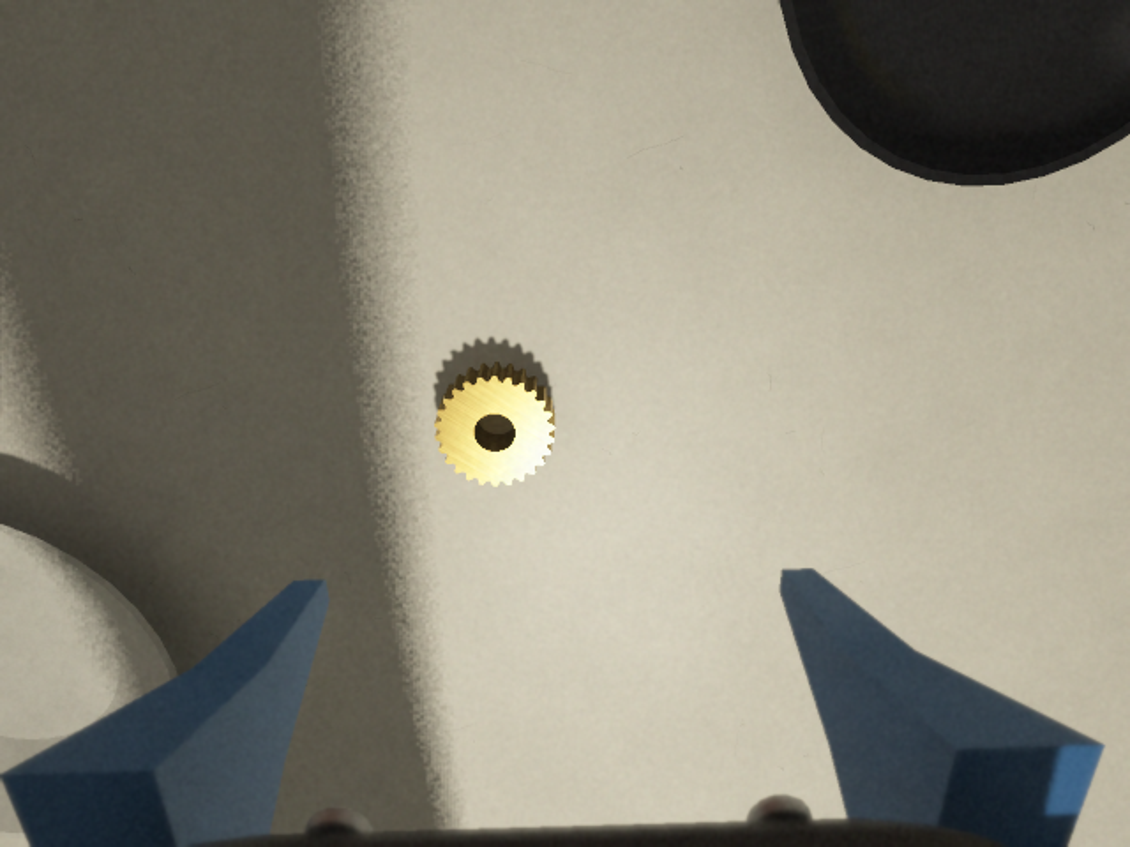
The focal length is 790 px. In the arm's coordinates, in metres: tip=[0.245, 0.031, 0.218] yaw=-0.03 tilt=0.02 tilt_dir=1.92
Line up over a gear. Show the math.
Gear: pixel (489, 447)
Spot straight below the gripper: (552, 307)
Error right in the picture ≈ -0.022 m
Error up in the picture ≈ -0.045 m
Picture right, in the arm's axes = (cos(yaw), sin(yaw)) = (cos(-0.03), sin(-0.03)) = (1.000, -0.030)
Picture up, in the arm's axes = (-sin(yaw), cos(yaw)) = (0.030, 1.000)
Move = error right × picture right + error up × picture up = -0.022 × (1.000, -0.030) + (-0.045) × (0.030, 1.000) = (-0.023, -0.044) m
New position = tip + move = (0.245, 0.031) + (-0.023, -0.044) = (0.222, -0.013) m
Distance to move = √((-0.023)² + (-0.044)²) = 0.050 m
Lined up before the move (within 0.02 m)? 0.050 ≥ 0.02, so no
